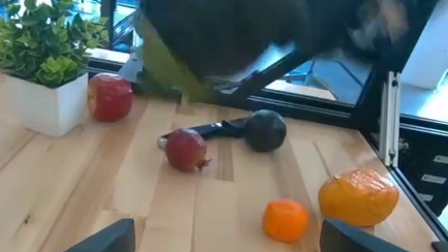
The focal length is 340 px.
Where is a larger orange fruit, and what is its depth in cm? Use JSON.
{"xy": [357, 197], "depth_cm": 33.3}
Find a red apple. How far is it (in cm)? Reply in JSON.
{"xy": [110, 96], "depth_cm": 43.3}
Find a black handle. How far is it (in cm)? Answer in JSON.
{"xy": [217, 130], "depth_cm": 47.1}
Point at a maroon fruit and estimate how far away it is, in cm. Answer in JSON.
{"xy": [185, 150], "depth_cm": 38.6}
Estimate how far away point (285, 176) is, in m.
0.424
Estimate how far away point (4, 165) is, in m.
0.348
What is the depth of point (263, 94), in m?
0.589
